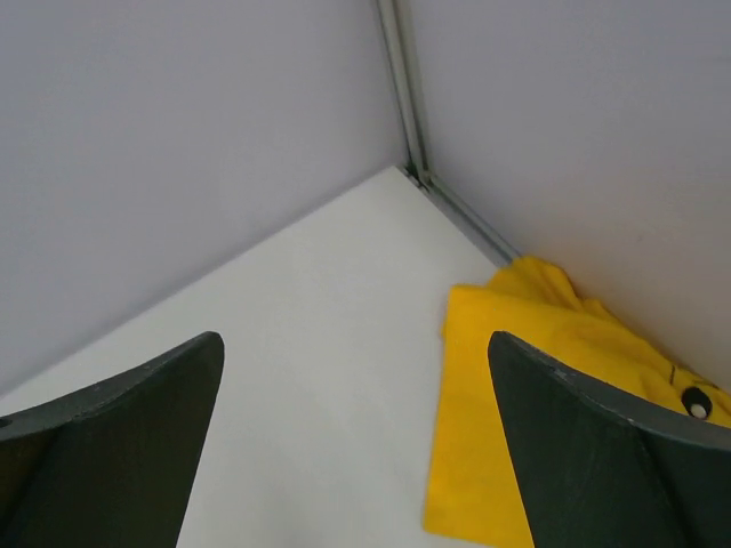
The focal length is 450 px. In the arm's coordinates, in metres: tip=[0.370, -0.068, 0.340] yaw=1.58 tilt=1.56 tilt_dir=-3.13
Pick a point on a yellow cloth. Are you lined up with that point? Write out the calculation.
Yellow cloth: pixel (529, 301)
Spot straight below the gripper: (458, 525)
Error right in the image ~ 0.102 m
Error up in the image ~ 0.193 m
Image right, in the arm's axes = (cos(yaw), sin(yaw)) = (cos(1.58), sin(1.58)) = (-0.009, 1.000)
Image up, in the arm's axes = (-sin(yaw), cos(yaw)) = (-1.000, -0.009)
Move = error right * image right + error up * image up = 0.102 * (-0.009, 1.000) + 0.193 * (-1.000, -0.009) = (-0.194, 0.100) m
New position = tip + move = (0.370, -0.068) + (-0.194, 0.100) = (0.176, 0.032) m
Distance to move = sqrt((-0.194)**2 + 0.100**2) = 0.218 m
Lined up (within 0.02 m)? 0.218 >= 0.02, so no
